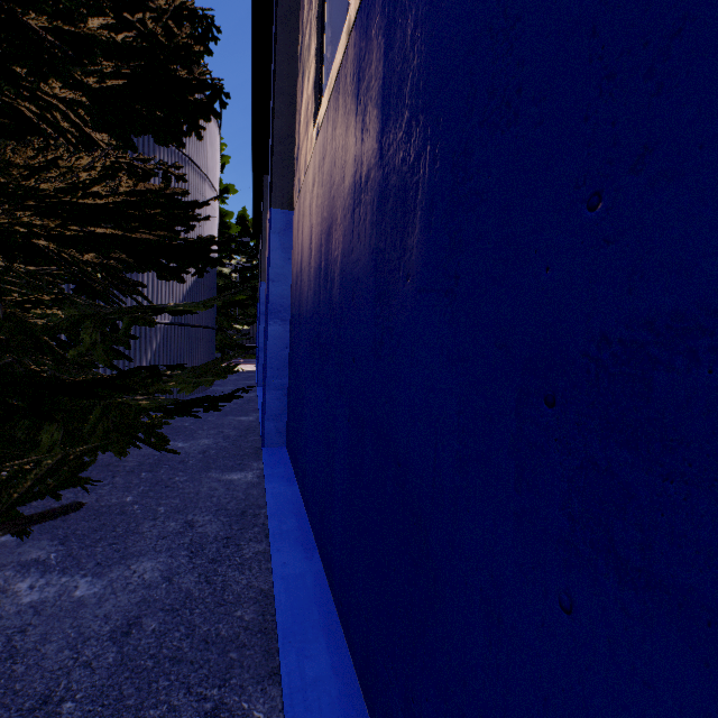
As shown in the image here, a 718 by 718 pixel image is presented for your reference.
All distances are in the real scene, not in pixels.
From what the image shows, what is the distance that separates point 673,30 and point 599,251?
0.41 metres

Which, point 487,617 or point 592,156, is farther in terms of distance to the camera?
point 487,617

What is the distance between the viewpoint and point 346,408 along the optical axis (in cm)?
295

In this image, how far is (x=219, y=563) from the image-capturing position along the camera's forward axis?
373cm

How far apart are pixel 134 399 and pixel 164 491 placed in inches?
109

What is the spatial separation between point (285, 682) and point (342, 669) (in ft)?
1.30

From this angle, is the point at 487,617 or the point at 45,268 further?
the point at 45,268

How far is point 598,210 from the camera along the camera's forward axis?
82 centimetres

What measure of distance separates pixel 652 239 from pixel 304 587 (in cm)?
372

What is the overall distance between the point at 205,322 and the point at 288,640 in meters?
14.5

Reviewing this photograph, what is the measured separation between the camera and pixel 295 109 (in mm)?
7480

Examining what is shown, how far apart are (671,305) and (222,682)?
328cm

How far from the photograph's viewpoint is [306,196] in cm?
562

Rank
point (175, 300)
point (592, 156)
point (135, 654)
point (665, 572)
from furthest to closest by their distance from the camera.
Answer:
point (175, 300) → point (135, 654) → point (592, 156) → point (665, 572)

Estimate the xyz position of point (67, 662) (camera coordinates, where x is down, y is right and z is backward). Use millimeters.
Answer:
(2151, -2064, -2545)

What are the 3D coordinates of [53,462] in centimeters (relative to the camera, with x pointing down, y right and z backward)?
(21, -63, -74)

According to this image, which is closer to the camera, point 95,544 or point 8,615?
point 8,615

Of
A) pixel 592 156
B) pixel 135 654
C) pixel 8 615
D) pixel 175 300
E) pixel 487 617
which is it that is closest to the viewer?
pixel 592 156

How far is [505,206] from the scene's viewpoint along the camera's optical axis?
1.13 m

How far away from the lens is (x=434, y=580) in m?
1.49

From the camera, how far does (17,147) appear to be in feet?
6.52

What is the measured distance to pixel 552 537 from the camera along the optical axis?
3.02ft

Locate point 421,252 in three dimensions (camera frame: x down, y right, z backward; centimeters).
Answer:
(-50, 29, -169)
